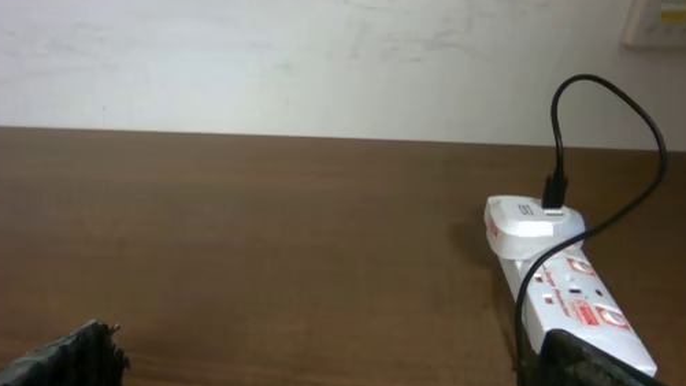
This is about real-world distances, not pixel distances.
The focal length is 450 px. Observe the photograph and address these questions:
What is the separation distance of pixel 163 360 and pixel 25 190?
324 millimetres

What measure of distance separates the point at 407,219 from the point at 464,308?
5.01 inches

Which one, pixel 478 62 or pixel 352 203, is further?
pixel 478 62

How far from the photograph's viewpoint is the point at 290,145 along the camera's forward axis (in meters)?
0.608

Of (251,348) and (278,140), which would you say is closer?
(251,348)

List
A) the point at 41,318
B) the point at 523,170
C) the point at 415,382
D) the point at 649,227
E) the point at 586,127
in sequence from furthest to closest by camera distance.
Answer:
the point at 586,127
the point at 523,170
the point at 649,227
the point at 41,318
the point at 415,382

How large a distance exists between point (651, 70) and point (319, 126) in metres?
0.435

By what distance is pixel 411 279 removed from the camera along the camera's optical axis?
0.379m

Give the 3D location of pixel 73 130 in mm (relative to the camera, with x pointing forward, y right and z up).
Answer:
(635, -397, 92)

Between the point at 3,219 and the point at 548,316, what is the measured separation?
0.503 meters

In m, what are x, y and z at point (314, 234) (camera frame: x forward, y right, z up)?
(0.430, -0.028, -0.040)

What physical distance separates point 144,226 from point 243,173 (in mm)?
140

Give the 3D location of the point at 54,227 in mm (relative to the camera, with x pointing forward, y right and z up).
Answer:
(425, -284, -34)

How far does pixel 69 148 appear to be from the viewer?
580mm

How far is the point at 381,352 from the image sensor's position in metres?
0.312

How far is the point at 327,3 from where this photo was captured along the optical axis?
54.5cm

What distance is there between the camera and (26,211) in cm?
44.8

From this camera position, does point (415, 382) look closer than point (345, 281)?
Yes

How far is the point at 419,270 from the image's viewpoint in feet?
1.281

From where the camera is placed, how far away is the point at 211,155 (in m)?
0.576

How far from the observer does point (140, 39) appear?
573 mm

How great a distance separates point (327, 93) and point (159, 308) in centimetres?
36.7

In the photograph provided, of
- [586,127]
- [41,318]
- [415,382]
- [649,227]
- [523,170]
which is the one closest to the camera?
[415,382]
